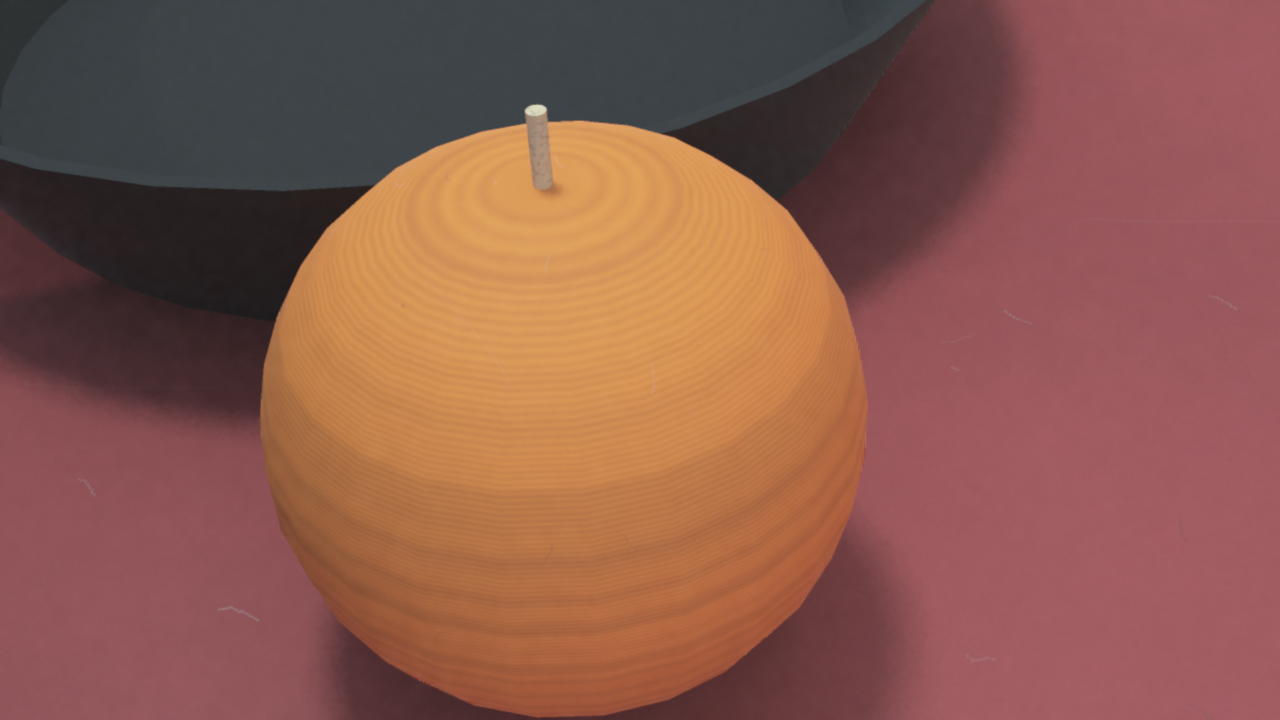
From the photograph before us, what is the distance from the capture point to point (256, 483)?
0.271m

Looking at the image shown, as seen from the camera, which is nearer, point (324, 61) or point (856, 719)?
point (856, 719)

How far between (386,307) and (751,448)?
0.148 feet

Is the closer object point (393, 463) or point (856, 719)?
point (393, 463)

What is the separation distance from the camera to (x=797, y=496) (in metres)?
0.198

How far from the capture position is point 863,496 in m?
0.262

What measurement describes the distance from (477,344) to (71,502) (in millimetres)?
112

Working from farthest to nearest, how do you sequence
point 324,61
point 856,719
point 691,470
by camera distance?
point 324,61, point 856,719, point 691,470

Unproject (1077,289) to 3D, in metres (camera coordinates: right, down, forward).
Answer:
(0.078, -0.013, 0.300)

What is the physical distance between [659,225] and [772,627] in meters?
0.054

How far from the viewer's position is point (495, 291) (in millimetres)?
190

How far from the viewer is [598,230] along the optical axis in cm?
19.5

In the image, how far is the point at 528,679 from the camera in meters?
0.199

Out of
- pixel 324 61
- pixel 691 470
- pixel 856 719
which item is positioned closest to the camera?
pixel 691 470

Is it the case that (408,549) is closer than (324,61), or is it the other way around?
(408,549)

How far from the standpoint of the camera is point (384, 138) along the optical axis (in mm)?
342

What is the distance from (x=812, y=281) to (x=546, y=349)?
0.038 meters

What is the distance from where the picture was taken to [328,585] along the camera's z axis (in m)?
0.206

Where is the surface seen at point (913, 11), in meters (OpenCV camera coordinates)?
(0.047, -0.060, 0.289)

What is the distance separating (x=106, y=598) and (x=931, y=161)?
0.581ft

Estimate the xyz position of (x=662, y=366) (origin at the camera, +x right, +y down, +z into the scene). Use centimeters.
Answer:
(0.3, 0.1, 18.8)

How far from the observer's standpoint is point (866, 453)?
0.269 meters
